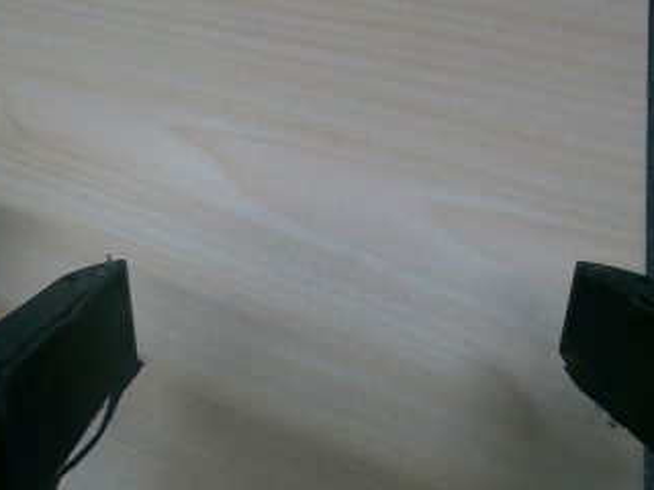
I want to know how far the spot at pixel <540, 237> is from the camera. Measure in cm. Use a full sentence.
The camera sees the spot at pixel <540, 237> at a depth of 12.7 cm.
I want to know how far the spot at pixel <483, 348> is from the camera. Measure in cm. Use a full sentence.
The camera sees the spot at pixel <483, 348> at a depth of 11.3 cm.
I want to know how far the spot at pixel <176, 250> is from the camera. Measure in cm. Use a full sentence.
The camera sees the spot at pixel <176, 250> at a depth of 12.4 cm.
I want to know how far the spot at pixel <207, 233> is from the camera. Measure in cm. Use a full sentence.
The camera sees the spot at pixel <207, 233> at a depth of 12.7 cm.
